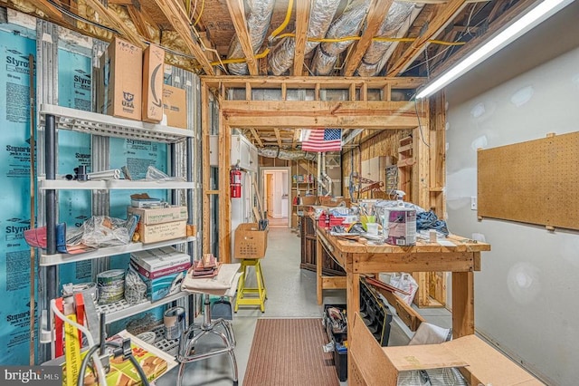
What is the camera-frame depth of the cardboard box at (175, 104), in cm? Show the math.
Edges: (174, 86), (175, 127)
Actual size across the view ≈ 33.9 cm
Apparent size = √((175 - 174)² + (127 - 86)²) = 41 px
Focal length ≈ 240 px
Distance from the camera = focal length · actual size / apparent size = 240 · 33.9 / 41 = 198.4 cm
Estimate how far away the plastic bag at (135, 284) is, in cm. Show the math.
Edges: (130, 265), (129, 303)
Actual size across the view ≈ 26.5 cm
Apparent size = √((130 - 129)² + (303 - 265)²) = 38 px
Distance from the camera = focal length · actual size / apparent size = 240 · 26.5 / 38 = 167.4 cm
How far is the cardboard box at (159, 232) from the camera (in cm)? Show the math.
Edges: (138, 233), (186, 230)
Actual size across the view ≈ 34.7 cm
Apparent size = √((186 - 138)² + (233 - 230)²) = 48 px
Distance from the camera = focal length · actual size / apparent size = 240 · 34.7 / 48 = 173.5 cm
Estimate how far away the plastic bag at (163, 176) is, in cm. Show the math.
Edges: (145, 176), (185, 179)
Actual size across the view ≈ 30.9 cm
Apparent size = √((185 - 145)² + (179 - 176)²) = 40 px
Distance from the camera = focal length · actual size / apparent size = 240 · 30.9 / 40 = 185.4 cm
